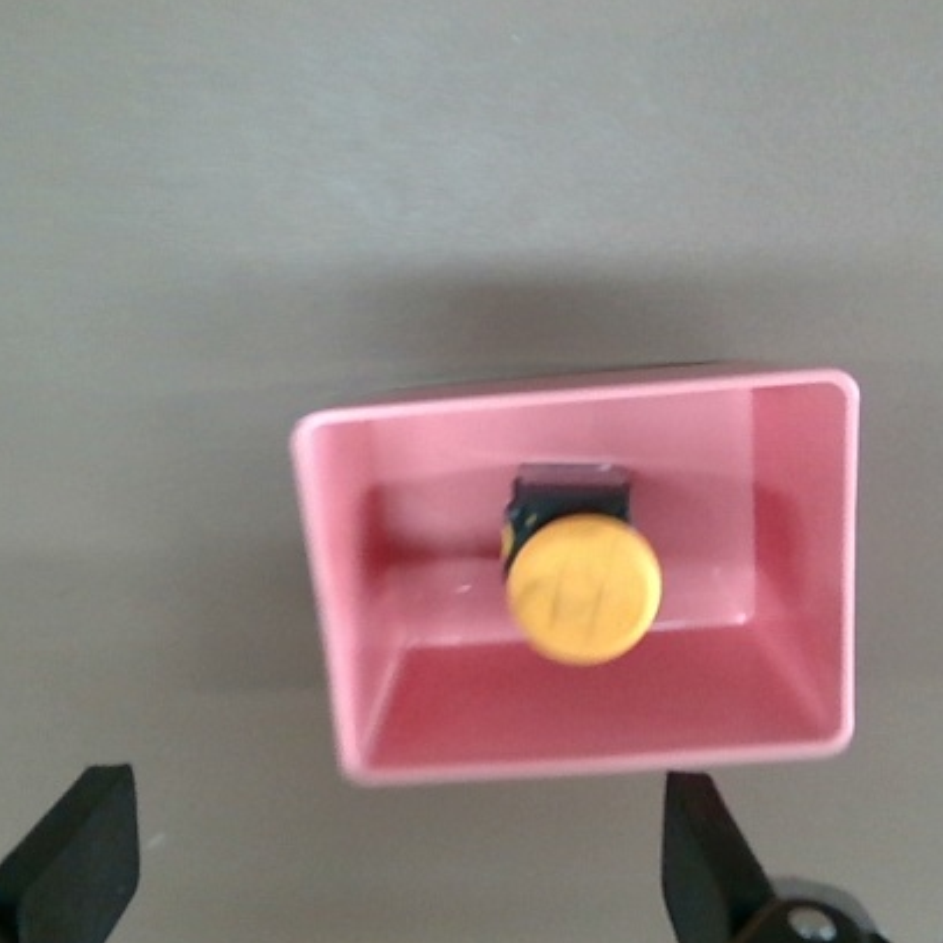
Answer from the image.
<question>Identify whether the end effector should move up or down in the wrist image to point at the yellow button @ (581, 586).</question>
<answer>up</answer>
<question>Identify whether the end effector should move up or down in the wrist image to point at the pink box @ (837, 558).</question>
<answer>up</answer>
